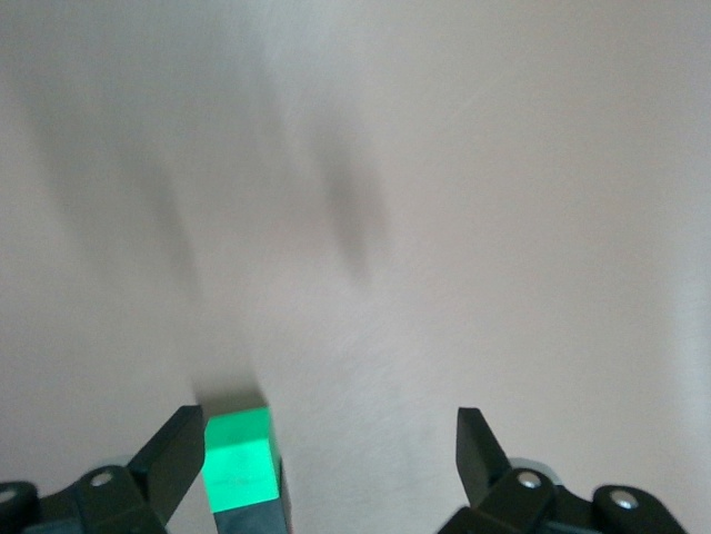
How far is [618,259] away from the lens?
26.0cm

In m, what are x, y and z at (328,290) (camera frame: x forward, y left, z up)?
(0.244, 0.017, -0.011)

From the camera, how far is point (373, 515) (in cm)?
26.3

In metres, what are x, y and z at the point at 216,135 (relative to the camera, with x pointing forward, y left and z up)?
(0.222, 0.074, 0.071)

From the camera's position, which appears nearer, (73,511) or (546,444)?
(73,511)

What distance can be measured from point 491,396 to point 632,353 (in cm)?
9.6

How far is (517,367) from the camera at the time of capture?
26.1 cm

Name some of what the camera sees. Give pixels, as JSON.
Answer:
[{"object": "green cube", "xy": [239, 456]}, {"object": "black cube", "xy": [253, 518]}]

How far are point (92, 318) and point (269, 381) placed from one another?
0.329 feet

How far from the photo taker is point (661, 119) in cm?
25.0

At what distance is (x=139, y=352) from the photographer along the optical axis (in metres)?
0.234

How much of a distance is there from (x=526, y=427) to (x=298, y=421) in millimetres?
141

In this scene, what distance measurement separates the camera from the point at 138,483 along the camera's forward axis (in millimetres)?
111

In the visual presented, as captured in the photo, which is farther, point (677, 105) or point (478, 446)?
point (677, 105)

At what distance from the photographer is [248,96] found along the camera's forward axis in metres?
0.219

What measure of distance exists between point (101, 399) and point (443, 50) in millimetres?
265

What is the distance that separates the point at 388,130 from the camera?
0.759 ft

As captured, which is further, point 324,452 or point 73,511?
point 324,452
